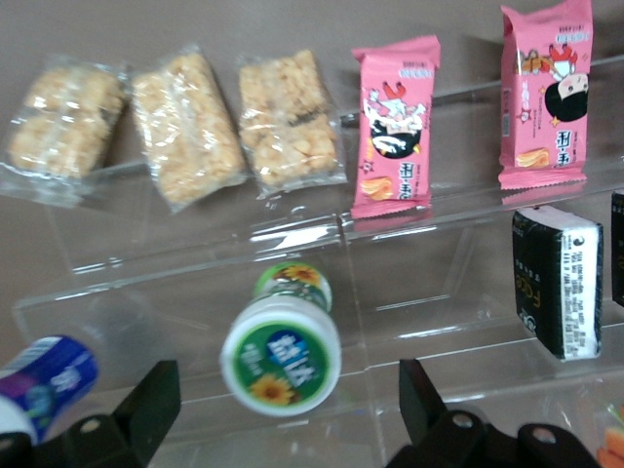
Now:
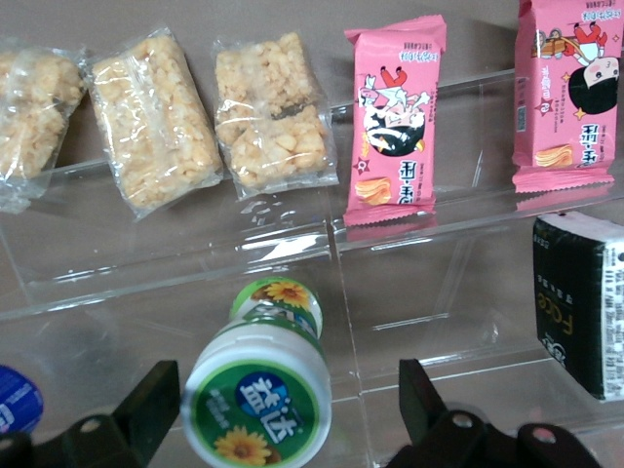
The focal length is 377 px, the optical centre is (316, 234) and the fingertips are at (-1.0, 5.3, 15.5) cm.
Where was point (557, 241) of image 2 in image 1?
[529, 230]
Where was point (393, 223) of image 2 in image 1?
[394, 216]
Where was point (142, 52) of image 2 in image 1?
[176, 67]
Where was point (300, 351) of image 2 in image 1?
[315, 315]
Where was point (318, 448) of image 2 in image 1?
[329, 391]
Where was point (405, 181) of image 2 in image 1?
[404, 180]
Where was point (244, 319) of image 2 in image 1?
[269, 292]
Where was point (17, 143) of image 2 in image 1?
[70, 148]
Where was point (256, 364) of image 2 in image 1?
[281, 324]
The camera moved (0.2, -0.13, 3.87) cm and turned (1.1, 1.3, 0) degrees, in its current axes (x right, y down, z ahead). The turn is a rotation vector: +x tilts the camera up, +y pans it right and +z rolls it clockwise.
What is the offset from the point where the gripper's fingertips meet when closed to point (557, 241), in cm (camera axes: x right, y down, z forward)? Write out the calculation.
Match in image 1: (529, 230)
Lens distortion: small
Without the rotation = (529, 230) rotated by (-1.1, -1.3, 0) degrees = (518, 237)
Shift in x = 518 - 557 = -39 px
Pixels from centre = 518 - 316 = 202 px
Depth = (focal length * move right - pixels from centre * move ahead) / shift = (377 * 0.2 - 202 * 3.87) / (-39) = (75.4 - 781.74) / (-39) = -706.34 / (-39) = 18.1 cm
Right of the camera = (x - centre x) * depth / focal length = (557 - 316) * 18.1 / 377 = 11.6 cm
Down from the camera = (y - centre y) * depth / focal length = (241 - 234) * 18.1 / 377 = 0.3 cm
Offset = (right, down, depth) - fingertips = (11.6, 0.3, 18.1) - (-1.0, 5.3, 15.5) = (12.6, -5.0, 2.6) cm
Would the fingertips close on that exact spot? no
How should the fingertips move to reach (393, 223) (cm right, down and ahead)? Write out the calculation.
Match in image 1: (394, 216)
Lens distortion: small
Without the rotation = (394, 216) rotated by (-1.1, -1.3, 0) degrees = (385, 223)
Shift in x = 385 - 393 = -8 px, too small to triangulate
Depth by eye ≈ 24.0 cm
Right of the camera = (x - centre x) * depth / focal length = (393 - 316) * 24.0 / 377 = 4.9 cm
Down from the camera = (y - centre y) * depth / focal length = (223 - 234) * 24.0 / 377 = -0.7 cm
Offset = (right, down, depth) - fingertips = (4.9, -0.7, 24.0) - (-1.0, 5.3, 15.5) = (5.9, -6.0, 8.5) cm
Would the fingertips close on that exact spot? no
